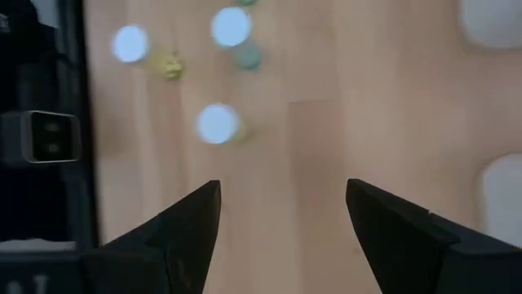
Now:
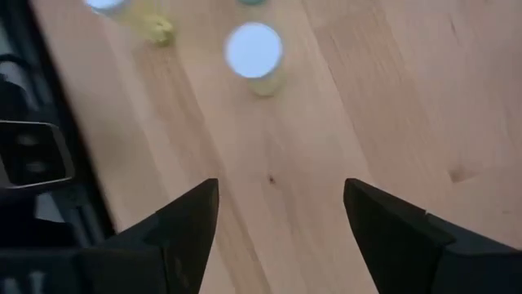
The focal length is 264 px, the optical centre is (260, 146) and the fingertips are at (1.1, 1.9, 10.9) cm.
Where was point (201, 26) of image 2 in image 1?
[203, 73]
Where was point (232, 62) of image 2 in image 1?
[201, 127]
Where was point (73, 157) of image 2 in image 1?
[83, 142]
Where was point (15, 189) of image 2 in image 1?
[35, 164]
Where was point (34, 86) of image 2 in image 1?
[69, 80]
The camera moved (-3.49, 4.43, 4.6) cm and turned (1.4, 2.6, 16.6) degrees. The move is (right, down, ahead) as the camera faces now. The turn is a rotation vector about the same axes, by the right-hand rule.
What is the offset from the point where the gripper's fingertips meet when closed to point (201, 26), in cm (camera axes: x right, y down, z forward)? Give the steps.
Match in image 1: (203, 73)
Lens distortion: small
With the camera's turn undone = (203, 73) rotated by (-1.4, -2.6, -16.6) degrees = (173, 100)
Shift in y = 100 − 26 = 74 px
Pixels from centre = 100 − 146 = -46 px
Depth = (focal length × move down − pixels from centre × move ahead) ÷ shift = (264 × 4.43 − (-46) × 4.6) ÷ 74 = (1169.52 − (-211.6)) ÷ 74 = 1381.12 ÷ 74 = 18.7 cm
Right of the camera = (x − centre x) × depth ÷ focal length = (201 − 260) × 18.7 ÷ 264 = -4.2 cm
Down from the camera = (y − centre y) × depth ÷ focal length = (26 − 146) × 18.7 ÷ 264 = -8.5 cm
From the fingertips = (right, down, depth) − fingertips = (-4.2, -8.5, 18.7) − (1.1, 1.9, 10.9) = (-5.3, -10.4, 7.8) cm
Between the fingers? no
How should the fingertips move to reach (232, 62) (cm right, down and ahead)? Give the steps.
Match in image 1: (201, 127)
Lens distortion: small
With the camera's turn undone = (201, 127) rotated by (-1.4, -2.6, -16.6) degrees = (186, 153)
Shift in y = 153 − 62 = 91 px
Pixels from centre = 153 − 146 = 7 px
Depth = (focal length × move down − pixels from centre × move ahead) ÷ shift = (264 × 4.43 − 7 × 4.6) ÷ 91 = (1169.52 − 32.2) ÷ 91 = 1137.32 ÷ 91 = 12.5 cm
Right of the camera = (x − centre x) × depth ÷ focal length = (232 − 260) × 12.5 ÷ 264 = -1.3 cm
Down from the camera = (y − centre y) × depth ÷ focal length = (62 − 146) × 12.5 ÷ 264 = -4.0 cm
From the fingertips = (right, down, depth) − fingertips = (-1.3, -4.0, 12.5) − (1.1, 1.9, 10.9) = (-2.4, -5.9, 1.6) cm
Between the fingers? no
